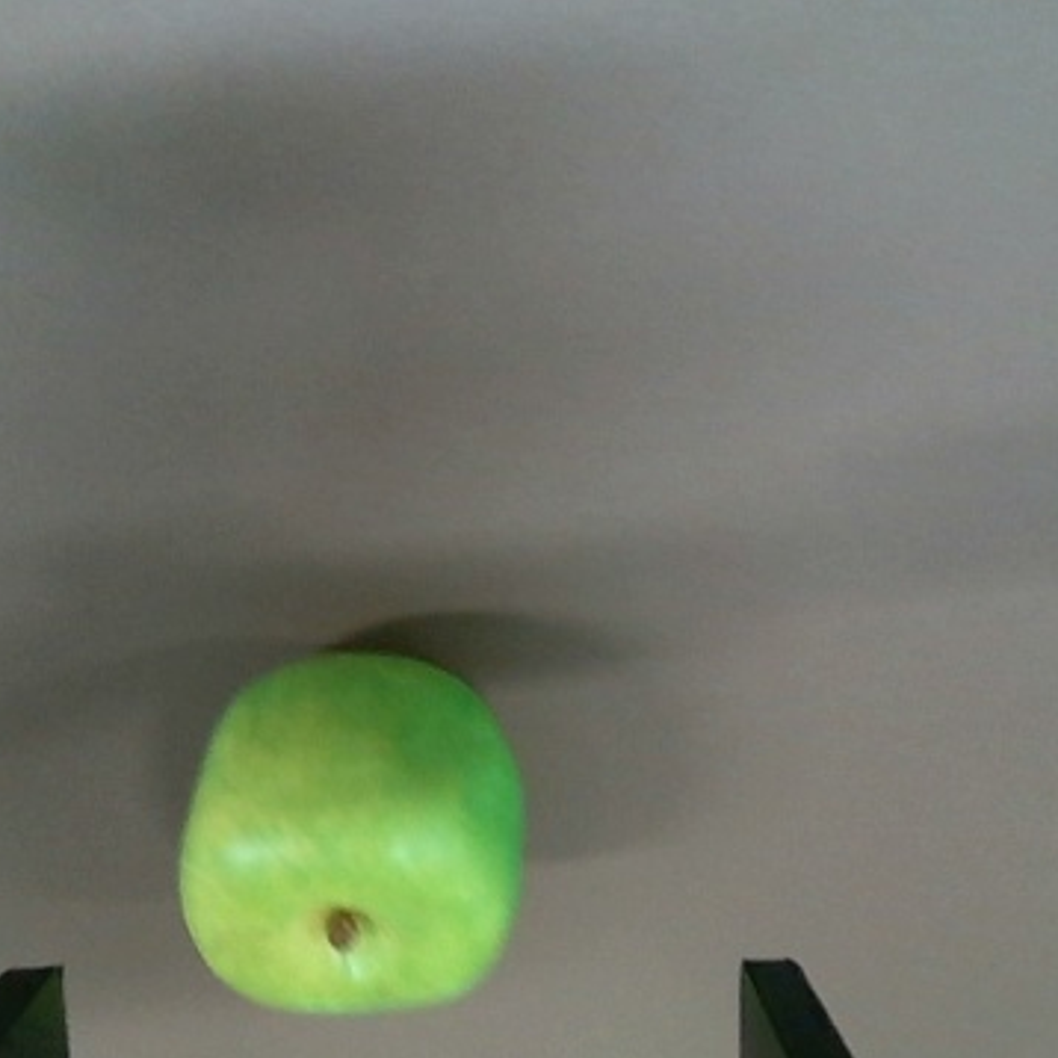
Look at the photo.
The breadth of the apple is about 75 mm.
